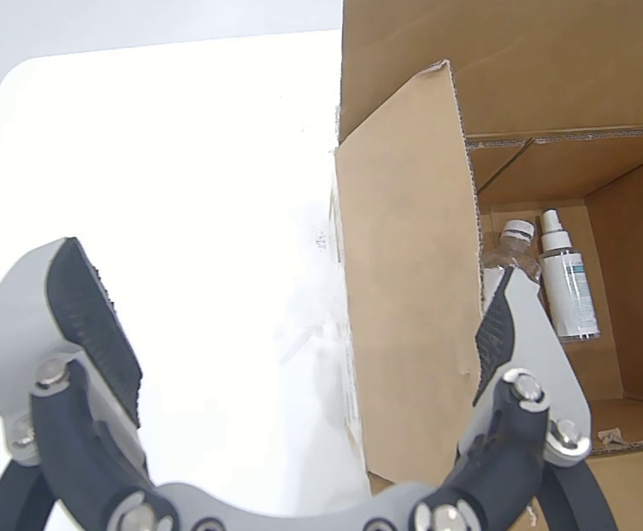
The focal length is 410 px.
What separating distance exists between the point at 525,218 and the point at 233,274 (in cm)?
33.6

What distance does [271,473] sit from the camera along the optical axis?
42.2 centimetres

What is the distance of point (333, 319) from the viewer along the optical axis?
0.455 m

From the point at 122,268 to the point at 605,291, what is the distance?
0.538m

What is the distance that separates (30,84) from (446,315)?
0.577 meters

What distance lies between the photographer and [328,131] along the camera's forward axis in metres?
0.492

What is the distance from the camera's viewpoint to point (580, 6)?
226 millimetres

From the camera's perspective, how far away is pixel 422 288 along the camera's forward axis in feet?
0.729

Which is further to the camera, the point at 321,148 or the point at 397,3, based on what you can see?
the point at 321,148

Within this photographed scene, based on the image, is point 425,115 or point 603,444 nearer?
point 425,115

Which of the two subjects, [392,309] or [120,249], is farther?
[120,249]

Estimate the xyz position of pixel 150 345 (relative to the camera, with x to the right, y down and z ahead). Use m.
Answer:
(-0.188, 0.088, 0.438)

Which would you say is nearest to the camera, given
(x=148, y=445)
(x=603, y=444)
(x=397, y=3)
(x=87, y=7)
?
(x=397, y=3)

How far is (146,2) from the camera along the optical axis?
120.3 centimetres

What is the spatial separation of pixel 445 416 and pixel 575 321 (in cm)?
29.0

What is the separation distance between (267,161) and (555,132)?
29.6cm

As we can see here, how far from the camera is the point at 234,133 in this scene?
19.05 inches

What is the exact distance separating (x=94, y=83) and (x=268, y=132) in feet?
0.772

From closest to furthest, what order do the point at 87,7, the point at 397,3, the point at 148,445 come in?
the point at 397,3
the point at 148,445
the point at 87,7

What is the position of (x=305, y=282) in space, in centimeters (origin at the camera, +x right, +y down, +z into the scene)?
(-1.8, 1.9, 46.1)

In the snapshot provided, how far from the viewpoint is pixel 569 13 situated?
230 mm

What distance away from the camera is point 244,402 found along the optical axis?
434 mm

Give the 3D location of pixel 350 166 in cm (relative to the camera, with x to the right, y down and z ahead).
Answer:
(2.1, -7.1, 29.2)
